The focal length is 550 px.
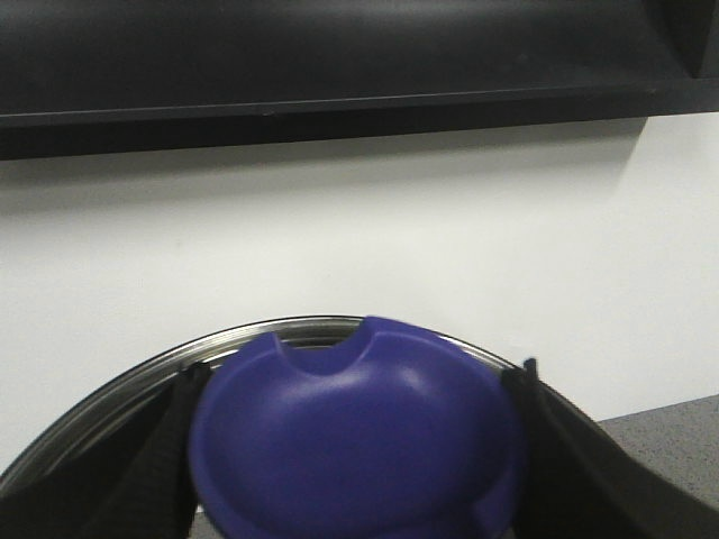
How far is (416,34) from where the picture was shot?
335 mm

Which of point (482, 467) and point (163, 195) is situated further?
point (163, 195)

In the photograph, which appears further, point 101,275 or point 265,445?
point 101,275

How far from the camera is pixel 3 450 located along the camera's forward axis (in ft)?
1.270

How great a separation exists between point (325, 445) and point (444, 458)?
21 millimetres

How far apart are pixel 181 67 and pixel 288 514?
0.855 ft

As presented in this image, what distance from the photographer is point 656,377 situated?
0.540 meters

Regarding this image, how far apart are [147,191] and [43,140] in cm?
8.6

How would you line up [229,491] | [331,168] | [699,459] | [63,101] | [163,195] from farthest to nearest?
[699,459] → [331,168] → [163,195] → [63,101] → [229,491]

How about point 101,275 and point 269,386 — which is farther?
point 101,275

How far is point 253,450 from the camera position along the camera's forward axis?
0.314ft

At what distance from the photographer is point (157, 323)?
38.7cm

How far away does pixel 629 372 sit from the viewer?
20.85 inches

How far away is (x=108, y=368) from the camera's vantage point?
387 mm

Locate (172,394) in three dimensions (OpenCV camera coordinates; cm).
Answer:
(-3.3, 2.6, 9.7)

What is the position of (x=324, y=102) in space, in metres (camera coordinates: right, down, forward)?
(-0.020, -0.080, 0.306)

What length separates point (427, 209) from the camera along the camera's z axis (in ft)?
1.378

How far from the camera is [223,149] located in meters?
0.365

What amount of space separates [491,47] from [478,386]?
29.1cm

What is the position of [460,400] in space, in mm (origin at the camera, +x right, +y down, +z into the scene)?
(19, 29, 104)

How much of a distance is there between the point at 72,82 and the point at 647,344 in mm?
510

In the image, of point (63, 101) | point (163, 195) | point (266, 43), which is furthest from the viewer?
point (163, 195)

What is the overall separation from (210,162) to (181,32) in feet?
0.292
